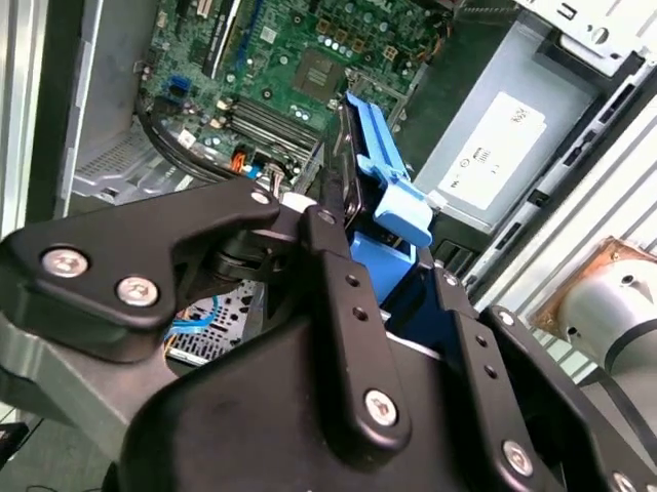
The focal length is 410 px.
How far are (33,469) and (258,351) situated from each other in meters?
3.003

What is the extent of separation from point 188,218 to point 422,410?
0.062 m

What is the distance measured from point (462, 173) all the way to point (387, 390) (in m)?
0.261

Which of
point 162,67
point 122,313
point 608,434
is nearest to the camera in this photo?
point 122,313

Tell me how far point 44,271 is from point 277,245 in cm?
5.3

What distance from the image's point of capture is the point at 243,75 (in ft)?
1.317

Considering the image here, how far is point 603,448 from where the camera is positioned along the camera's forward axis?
0.270 ft

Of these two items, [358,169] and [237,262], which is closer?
[237,262]

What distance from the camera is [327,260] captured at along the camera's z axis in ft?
0.303

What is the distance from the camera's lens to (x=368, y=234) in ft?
0.434

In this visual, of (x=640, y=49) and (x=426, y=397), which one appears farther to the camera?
(x=640, y=49)

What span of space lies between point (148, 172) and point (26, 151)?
108 mm

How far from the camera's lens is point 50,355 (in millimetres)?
63

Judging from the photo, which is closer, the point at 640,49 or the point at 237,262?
the point at 237,262

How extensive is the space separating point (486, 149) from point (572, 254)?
311mm

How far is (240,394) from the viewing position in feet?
0.205

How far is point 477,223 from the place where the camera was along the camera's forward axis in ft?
1.052

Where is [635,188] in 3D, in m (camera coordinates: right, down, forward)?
(0.360, -0.065, 0.468)

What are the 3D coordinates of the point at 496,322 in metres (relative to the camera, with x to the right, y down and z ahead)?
(0.048, 0.022, 0.114)

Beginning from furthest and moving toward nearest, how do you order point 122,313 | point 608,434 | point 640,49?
1. point 640,49
2. point 608,434
3. point 122,313

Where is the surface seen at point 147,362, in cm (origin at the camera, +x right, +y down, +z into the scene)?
(-3.1, 2.0, 6.9)

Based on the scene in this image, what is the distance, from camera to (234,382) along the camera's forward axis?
0.208 feet

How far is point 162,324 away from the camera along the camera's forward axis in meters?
0.066
